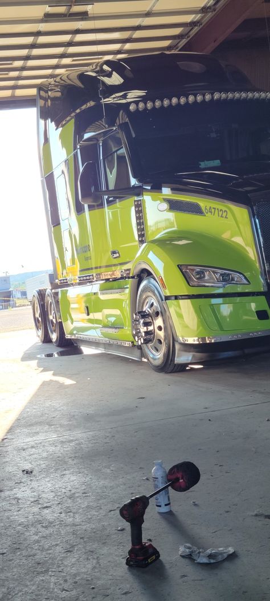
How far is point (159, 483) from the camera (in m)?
3.098
